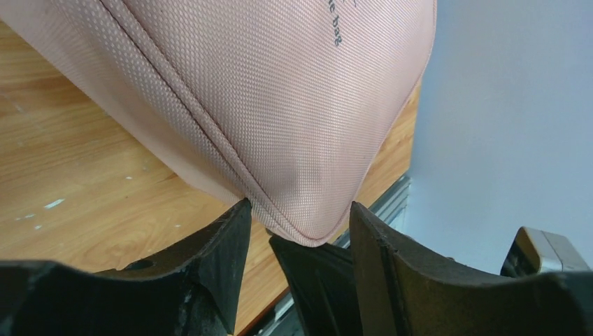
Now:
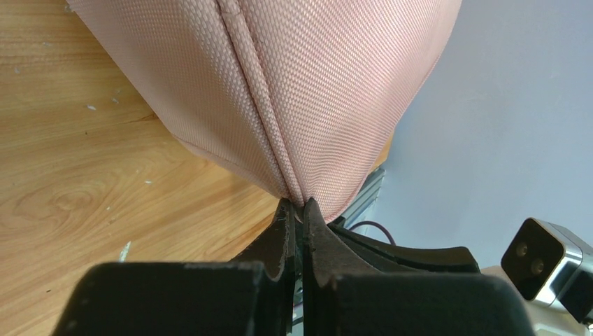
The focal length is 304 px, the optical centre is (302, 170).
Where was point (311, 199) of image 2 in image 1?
moved
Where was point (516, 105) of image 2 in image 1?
[534, 99]
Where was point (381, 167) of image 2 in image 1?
[406, 175]
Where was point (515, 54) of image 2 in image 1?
[525, 50]
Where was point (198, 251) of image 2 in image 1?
hidden
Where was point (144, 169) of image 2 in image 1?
[173, 216]
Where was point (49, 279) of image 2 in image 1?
hidden
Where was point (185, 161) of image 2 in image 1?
[206, 204]
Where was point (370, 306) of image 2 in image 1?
on the gripper
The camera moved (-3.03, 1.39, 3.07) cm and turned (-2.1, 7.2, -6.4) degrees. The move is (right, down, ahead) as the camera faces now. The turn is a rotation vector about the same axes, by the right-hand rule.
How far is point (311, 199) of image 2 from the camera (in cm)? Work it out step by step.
Match in image 1: it moved, so can't triangulate
Estimated depth ≈ 13.8 cm
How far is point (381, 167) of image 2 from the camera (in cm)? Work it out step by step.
Match in image 1: (406, 175)
Lens distortion: small
Without the rotation = (406, 175) rotated by (2.1, -7.2, 6.4) degrees = (364, 173)
Shift in x = 364 - 381 = -17 px
Pixels from centre = 364 - 302 = 62 px
Depth = (focal length · move right - pixels from centre · move ahead) / shift = (304 · (-3.03) - 62 · 3.07) / (-17) = (-921.12 - 190.34) / (-17) = -1111.46 / (-17) = 65.4 cm
